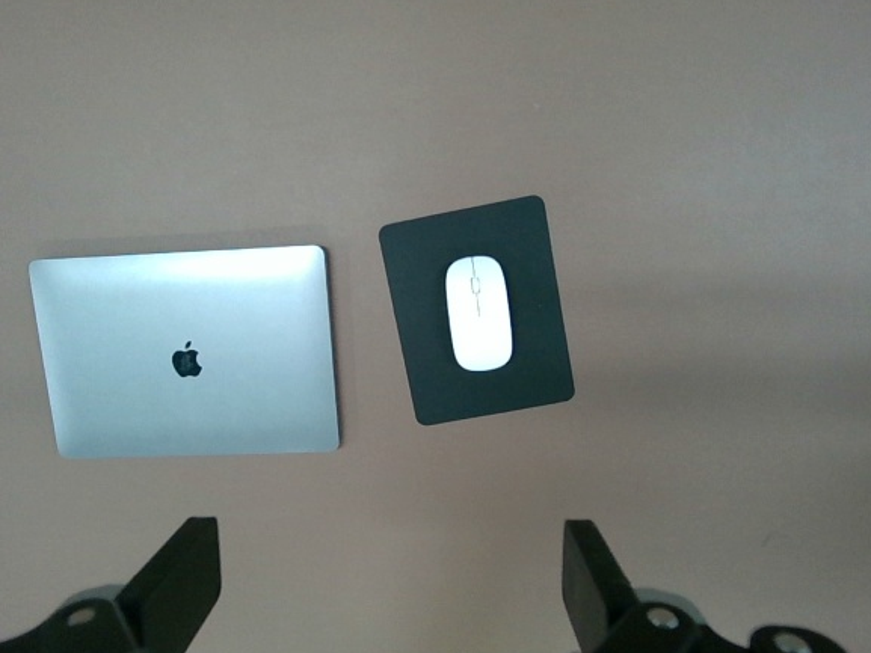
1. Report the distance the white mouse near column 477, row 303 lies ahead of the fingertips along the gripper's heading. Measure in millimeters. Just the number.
400
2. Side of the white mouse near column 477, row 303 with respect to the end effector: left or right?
right
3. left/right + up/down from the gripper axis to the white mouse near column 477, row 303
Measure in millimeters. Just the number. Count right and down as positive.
[57, -52]
